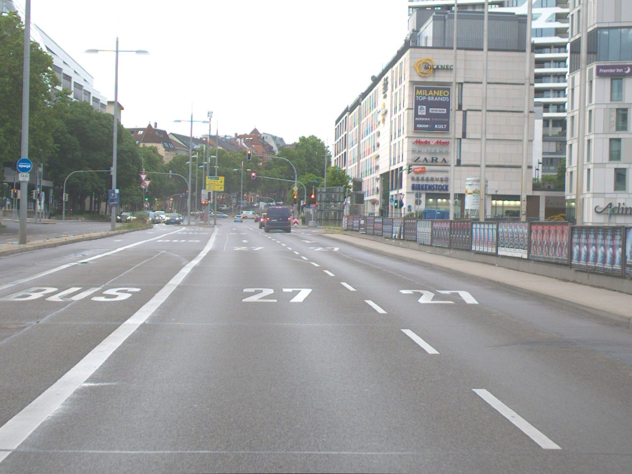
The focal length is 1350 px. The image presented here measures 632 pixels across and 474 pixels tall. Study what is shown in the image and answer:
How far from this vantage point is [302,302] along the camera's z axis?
2241cm

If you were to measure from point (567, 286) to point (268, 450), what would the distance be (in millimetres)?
17822

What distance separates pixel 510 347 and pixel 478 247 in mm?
25930

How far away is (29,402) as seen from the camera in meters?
10.7

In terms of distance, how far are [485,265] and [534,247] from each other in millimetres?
2646

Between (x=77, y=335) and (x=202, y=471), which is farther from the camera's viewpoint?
(x=77, y=335)

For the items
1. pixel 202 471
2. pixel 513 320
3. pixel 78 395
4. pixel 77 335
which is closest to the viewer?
pixel 202 471

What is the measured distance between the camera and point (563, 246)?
3000 cm

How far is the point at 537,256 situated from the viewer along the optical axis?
32.8 metres

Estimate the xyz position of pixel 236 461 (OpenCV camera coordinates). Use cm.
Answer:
(-49, 136, 826)

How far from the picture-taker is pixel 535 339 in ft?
53.8

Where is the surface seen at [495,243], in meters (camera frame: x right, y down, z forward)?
(5.07, 0.19, 38.29)

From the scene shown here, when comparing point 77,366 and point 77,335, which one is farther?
point 77,335

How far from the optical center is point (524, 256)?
3449 cm

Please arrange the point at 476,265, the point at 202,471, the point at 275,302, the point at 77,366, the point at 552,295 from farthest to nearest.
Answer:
the point at 476,265 > the point at 552,295 > the point at 275,302 > the point at 77,366 > the point at 202,471

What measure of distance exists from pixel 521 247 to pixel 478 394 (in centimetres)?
2337

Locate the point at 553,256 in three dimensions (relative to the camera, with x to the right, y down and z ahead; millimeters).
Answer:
(5410, 431, 30897)

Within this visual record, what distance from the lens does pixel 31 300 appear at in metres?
22.4

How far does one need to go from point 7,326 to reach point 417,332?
5.36 m

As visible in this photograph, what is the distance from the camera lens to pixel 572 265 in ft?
96.8

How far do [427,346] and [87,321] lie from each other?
204 inches

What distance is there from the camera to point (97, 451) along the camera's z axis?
846 cm

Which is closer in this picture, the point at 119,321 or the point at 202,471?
the point at 202,471
